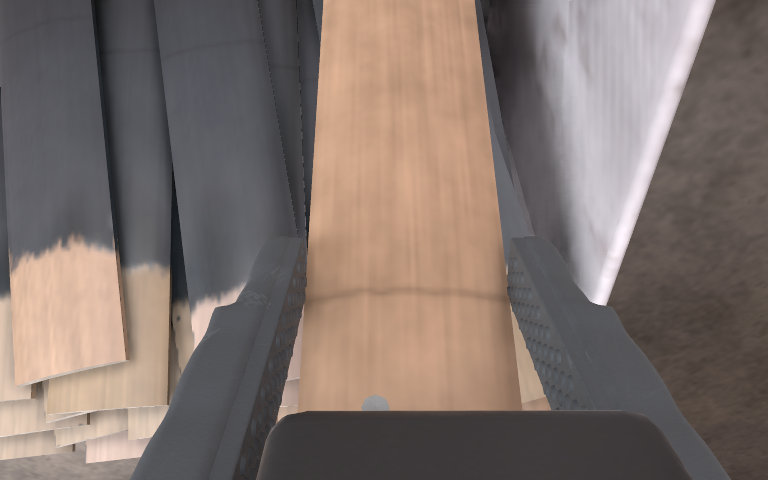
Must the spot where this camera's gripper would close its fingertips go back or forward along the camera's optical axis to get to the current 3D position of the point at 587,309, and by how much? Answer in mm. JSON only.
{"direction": "back", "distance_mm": 41}

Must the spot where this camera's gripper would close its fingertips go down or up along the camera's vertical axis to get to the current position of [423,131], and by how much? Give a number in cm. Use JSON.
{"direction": "up", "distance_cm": 3.9}

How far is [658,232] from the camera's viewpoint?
0.761m

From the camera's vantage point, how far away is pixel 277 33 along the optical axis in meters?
0.333

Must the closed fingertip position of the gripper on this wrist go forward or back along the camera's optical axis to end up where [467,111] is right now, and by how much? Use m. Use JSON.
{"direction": "forward", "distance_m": 0.025}

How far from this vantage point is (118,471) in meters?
1.148

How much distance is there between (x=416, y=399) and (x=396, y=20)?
0.128 meters

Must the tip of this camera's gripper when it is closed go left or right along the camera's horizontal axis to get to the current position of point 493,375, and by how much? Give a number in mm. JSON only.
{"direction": "right", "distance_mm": 20}

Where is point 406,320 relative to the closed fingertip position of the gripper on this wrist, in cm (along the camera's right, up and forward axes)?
(-0.1, -1.3, -1.3)

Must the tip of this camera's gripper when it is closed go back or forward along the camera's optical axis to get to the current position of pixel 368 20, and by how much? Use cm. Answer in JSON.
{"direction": "forward", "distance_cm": 4.2}

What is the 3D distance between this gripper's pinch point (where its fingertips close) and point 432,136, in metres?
0.042

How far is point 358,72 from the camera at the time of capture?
19.9 cm

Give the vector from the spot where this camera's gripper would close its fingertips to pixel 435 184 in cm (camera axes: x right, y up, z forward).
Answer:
(0.8, 2.2, 0.8)

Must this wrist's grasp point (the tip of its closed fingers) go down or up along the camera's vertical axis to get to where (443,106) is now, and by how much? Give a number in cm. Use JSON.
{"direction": "up", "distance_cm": 4.8}

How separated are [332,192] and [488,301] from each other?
0.053 metres

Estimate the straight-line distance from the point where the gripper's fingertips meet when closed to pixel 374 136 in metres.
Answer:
0.042

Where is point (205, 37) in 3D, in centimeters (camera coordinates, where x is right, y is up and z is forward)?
(-9.1, 10.4, 32.0)

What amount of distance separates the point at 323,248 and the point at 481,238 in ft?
0.142

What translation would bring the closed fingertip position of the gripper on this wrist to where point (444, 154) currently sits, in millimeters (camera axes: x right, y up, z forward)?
(12, 32, 14)

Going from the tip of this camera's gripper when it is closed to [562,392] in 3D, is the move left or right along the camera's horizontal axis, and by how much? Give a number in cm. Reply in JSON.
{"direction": "right", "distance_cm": 2.7}
